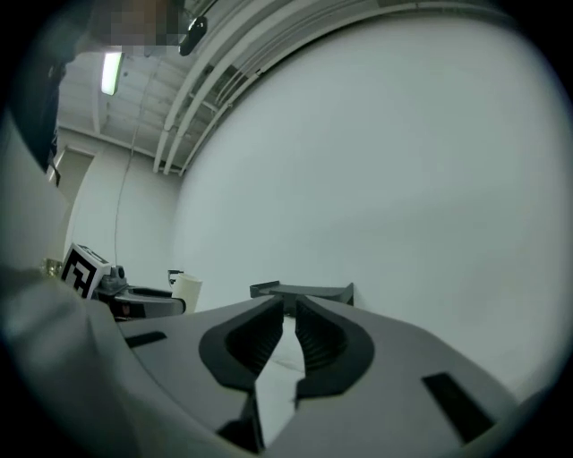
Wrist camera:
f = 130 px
Prompt: Let me know the depth of the surface at (203,137). Reply in plain English.
Response: The z-distance from the camera to the surface at (203,137) is 123.4 centimetres.

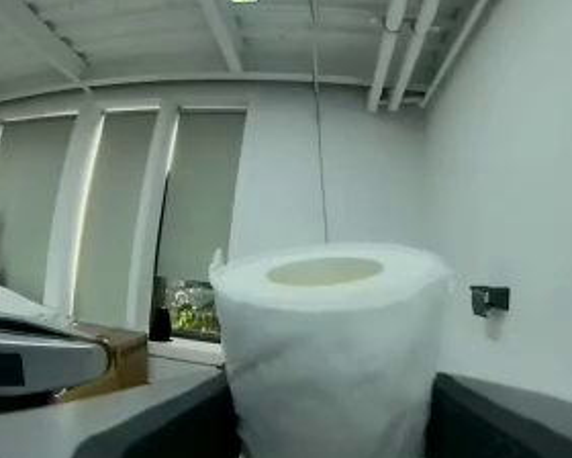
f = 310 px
Prompt: Let me know the depth of the surface at (246,62). Reply in plain English.
Response: The z-distance from the camera to the surface at (246,62) is 250.9 centimetres.

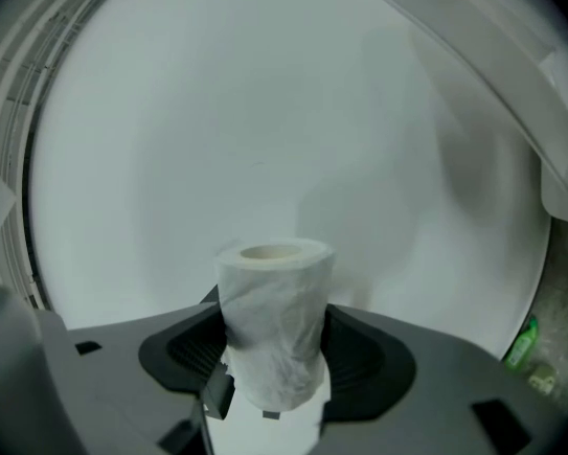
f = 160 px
Prompt: Let me know the depth of the surface at (141,314). Reply in plain English.
Response: The z-distance from the camera to the surface at (141,314) is 20.4 centimetres.

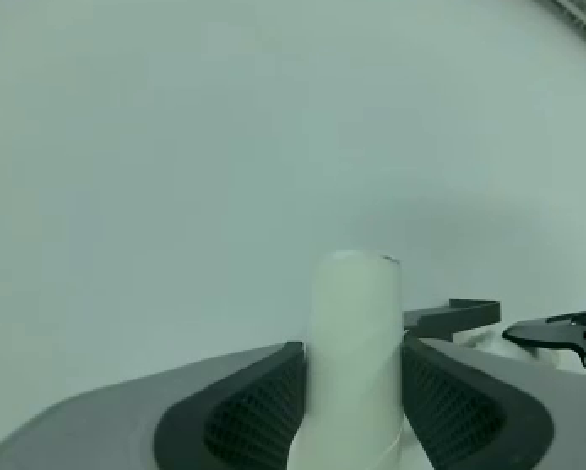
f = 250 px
Prompt: Let me know the depth of the old roll @ (352,374). Reply in plain English.
Response: The z-distance from the camera to the old roll @ (352,374) is 10.2 centimetres.

